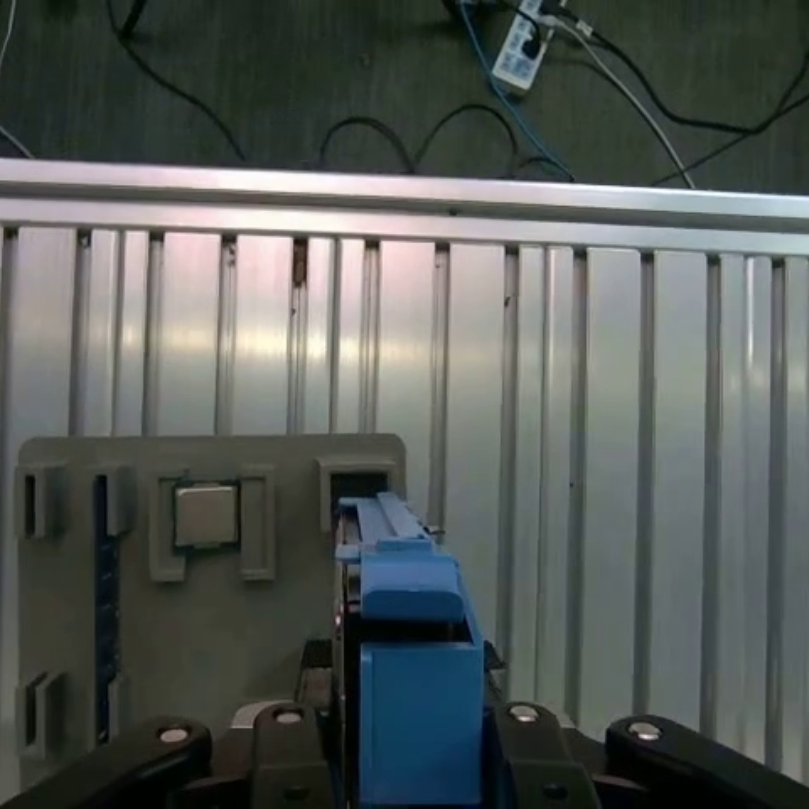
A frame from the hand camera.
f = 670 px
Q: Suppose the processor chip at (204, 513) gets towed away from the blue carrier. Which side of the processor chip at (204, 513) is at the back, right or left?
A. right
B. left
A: A
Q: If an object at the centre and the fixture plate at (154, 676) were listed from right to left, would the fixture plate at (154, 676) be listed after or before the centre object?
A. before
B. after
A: B
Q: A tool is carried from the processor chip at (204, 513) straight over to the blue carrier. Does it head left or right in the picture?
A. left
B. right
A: B
